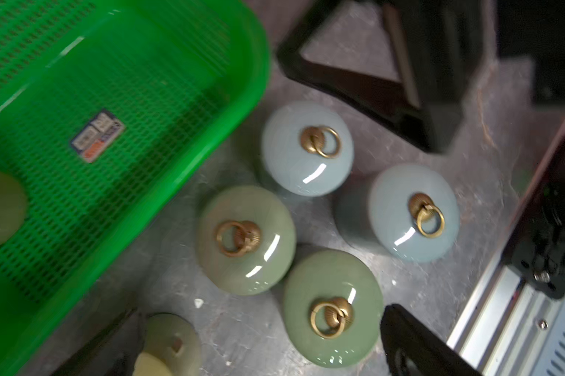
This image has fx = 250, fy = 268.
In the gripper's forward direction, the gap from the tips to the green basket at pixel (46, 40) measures 0.251 m.
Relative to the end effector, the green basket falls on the left.
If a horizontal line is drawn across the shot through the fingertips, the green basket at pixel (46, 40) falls above it.
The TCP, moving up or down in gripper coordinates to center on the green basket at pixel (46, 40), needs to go 0.091 m up.
